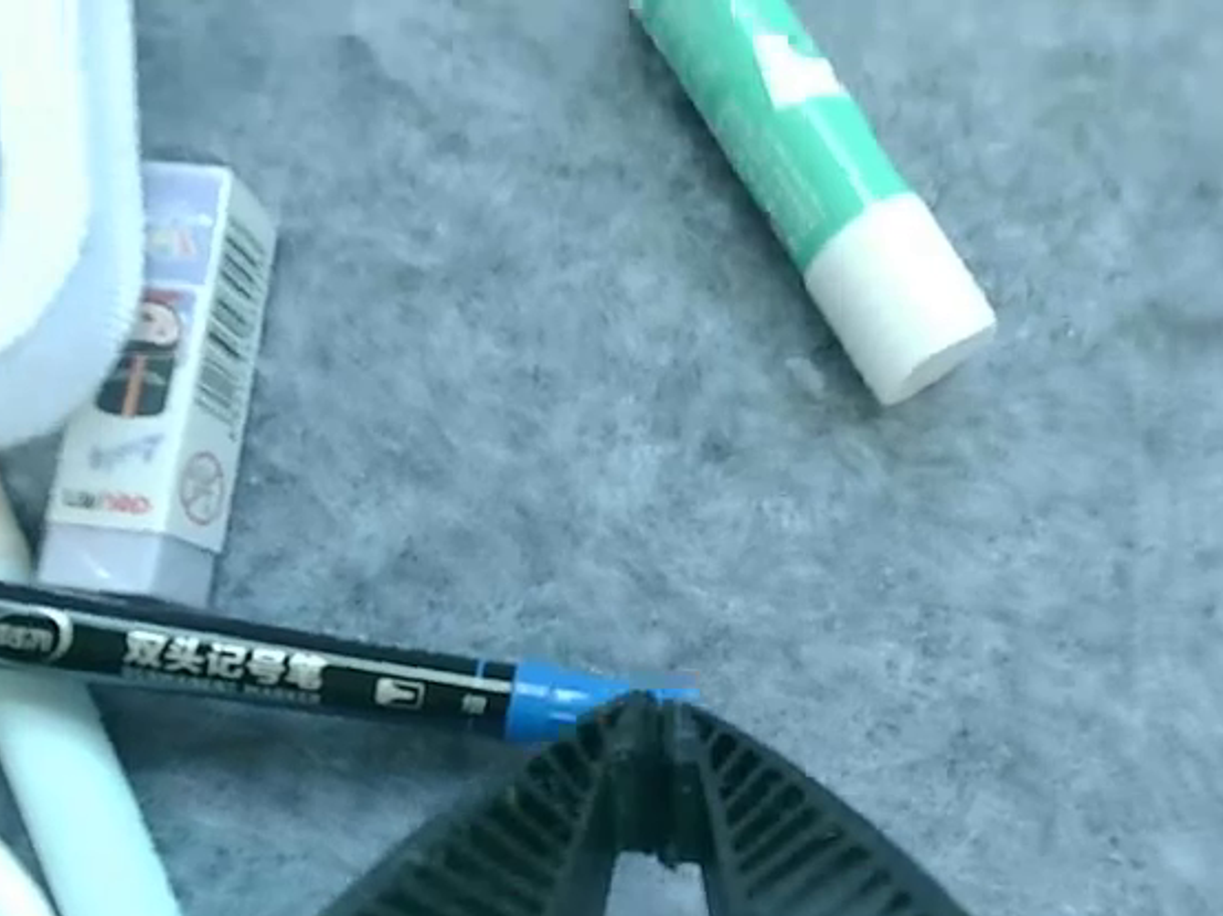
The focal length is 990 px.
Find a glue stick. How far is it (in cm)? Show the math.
Position in the image: (811, 166)
Opposite edges: (760, 205), (873, 133)
Size in the image = sqrt((873 - 760)**2 + (205 - 133)**2) = 134 px
Actual size ~ 1.9 cm
Depth = focal length * actual size / size in the image = 990 * 1.9 / 134 = 14.0 cm
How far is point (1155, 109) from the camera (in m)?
0.165
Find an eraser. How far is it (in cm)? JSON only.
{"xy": [160, 376], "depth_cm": 13.3}
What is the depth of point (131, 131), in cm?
12.7
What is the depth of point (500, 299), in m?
0.153
